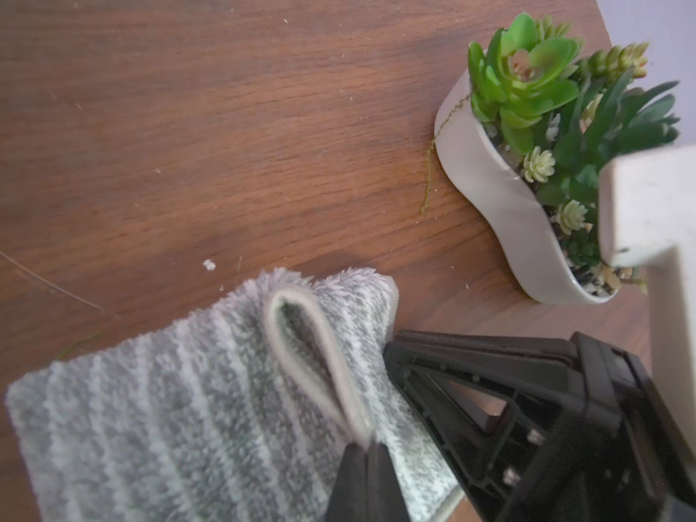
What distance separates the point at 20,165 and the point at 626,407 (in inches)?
9.48

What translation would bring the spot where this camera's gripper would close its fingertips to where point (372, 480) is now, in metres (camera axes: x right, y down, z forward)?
(0.001, -0.002, -0.021)

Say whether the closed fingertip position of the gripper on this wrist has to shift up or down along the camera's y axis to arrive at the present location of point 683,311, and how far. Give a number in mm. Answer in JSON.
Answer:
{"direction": "up", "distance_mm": 41}

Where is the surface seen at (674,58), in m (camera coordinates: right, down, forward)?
(0.393, -0.228, 0.339)

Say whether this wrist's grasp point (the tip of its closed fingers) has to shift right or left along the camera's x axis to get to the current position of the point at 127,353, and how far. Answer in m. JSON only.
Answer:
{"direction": "left", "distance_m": 0.088}

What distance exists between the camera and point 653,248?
0.276 ft

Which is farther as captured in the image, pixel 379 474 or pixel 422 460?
pixel 422 460

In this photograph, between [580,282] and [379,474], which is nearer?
[379,474]

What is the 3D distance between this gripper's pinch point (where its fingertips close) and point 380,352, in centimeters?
5.8

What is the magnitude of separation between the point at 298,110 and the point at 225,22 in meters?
0.060

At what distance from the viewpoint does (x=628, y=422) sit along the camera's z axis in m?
0.086

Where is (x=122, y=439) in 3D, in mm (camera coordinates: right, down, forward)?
(-78, 58, 103)

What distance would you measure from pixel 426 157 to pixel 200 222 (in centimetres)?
15.5

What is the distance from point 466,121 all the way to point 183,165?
5.96 inches

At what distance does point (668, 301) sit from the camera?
3.30 inches

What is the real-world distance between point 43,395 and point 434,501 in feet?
0.552

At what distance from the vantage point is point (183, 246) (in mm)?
142

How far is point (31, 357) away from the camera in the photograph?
0.112 meters

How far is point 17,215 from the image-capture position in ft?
0.398

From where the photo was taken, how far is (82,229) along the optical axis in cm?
12.8

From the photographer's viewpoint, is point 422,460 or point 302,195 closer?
point 422,460

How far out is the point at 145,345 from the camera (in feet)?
0.378

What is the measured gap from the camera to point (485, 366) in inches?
4.39

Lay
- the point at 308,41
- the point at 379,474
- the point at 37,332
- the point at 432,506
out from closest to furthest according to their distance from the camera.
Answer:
the point at 379,474
the point at 37,332
the point at 432,506
the point at 308,41

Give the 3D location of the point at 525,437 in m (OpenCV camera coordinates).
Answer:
(0.064, 0.060, 0.100)

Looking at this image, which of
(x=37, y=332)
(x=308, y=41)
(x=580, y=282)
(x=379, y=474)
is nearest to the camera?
(x=379, y=474)

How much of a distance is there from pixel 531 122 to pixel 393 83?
112 millimetres
